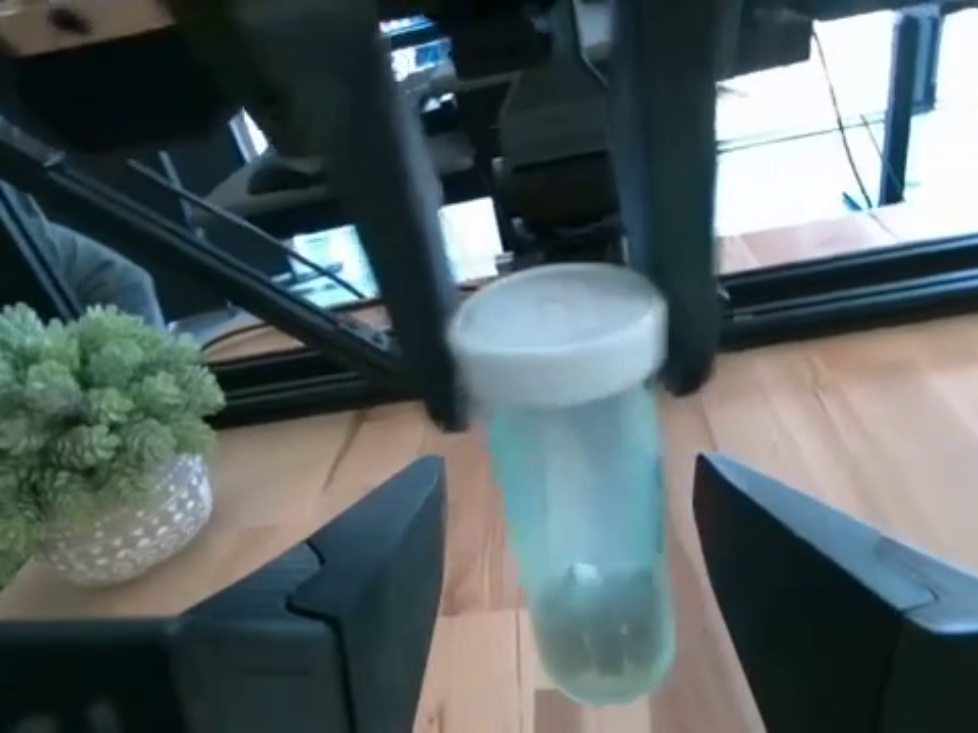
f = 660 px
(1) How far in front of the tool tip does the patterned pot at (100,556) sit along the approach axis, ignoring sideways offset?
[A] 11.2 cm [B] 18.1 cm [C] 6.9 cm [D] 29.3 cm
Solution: B
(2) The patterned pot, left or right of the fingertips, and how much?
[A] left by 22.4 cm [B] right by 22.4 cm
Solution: A
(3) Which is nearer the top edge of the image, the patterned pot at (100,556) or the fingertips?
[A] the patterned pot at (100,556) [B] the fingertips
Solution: B
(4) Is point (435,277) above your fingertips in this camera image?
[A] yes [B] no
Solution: A
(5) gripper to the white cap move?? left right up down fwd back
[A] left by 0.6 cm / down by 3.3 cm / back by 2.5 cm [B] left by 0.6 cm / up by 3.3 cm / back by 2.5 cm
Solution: B
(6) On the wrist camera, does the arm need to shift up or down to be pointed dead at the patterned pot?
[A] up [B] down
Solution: B
